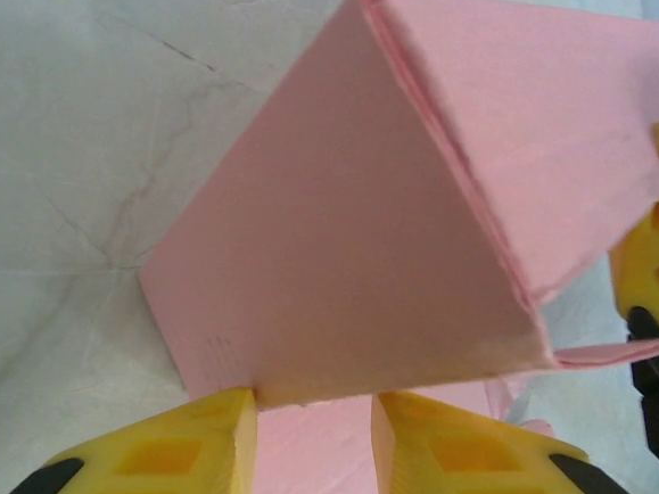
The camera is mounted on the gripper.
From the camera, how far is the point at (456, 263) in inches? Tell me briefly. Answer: Looks like 2.1 inches.
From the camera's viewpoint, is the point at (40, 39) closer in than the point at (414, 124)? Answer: no
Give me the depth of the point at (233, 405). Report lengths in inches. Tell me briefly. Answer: 3.1 inches or so.
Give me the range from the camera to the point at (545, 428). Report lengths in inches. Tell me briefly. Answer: It's roughly 10.8 inches from the lens.
